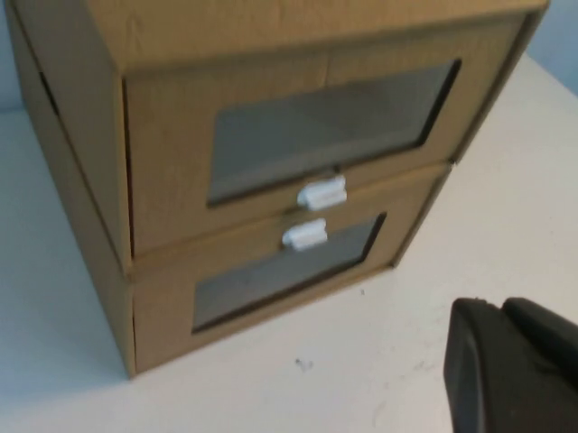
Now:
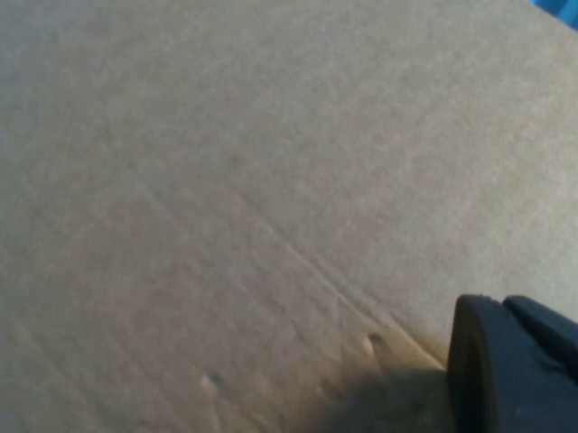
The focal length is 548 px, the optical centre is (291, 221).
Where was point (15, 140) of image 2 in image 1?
out of view
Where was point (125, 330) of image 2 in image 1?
out of view
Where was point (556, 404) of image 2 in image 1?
on the gripper
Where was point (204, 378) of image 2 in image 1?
out of view
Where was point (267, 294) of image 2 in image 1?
out of view
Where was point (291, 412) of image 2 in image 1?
out of view
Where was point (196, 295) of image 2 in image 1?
out of view
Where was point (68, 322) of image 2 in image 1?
out of view
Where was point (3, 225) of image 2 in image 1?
out of view
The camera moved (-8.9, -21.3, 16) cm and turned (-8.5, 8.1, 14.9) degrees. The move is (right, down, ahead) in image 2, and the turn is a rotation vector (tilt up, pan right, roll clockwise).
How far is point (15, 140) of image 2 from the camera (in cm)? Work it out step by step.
Match in image 1: out of view, so can't triangulate
Depth by eye ≈ 12.0 cm
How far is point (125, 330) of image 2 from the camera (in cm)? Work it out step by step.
Match in image 1: out of view, so can't triangulate
Depth by eye ≈ 10.0 cm
